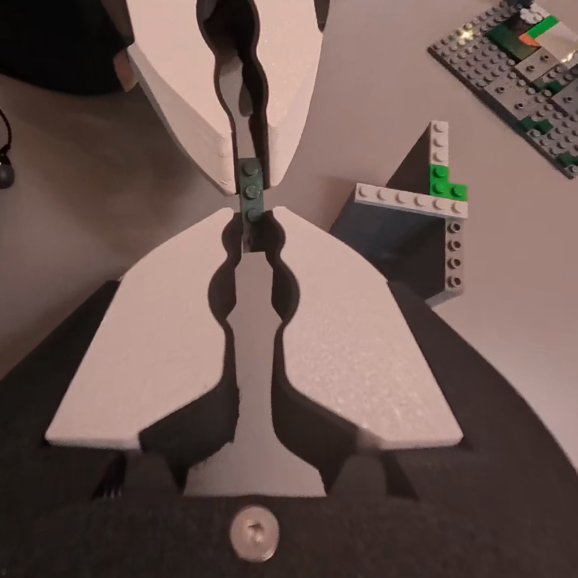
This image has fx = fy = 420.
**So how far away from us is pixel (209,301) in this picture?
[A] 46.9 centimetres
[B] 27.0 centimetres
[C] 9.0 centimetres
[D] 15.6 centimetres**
[C]

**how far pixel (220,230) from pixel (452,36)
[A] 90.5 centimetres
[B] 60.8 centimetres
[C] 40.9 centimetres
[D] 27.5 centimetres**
[D]

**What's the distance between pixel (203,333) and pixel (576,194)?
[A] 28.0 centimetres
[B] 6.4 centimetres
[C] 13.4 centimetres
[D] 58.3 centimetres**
[A]

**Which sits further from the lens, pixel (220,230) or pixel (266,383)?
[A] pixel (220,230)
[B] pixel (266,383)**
[B]

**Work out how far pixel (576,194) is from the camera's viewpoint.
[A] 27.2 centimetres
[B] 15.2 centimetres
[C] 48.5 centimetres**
[A]

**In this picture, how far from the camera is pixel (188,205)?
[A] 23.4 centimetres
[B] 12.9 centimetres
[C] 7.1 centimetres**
[A]

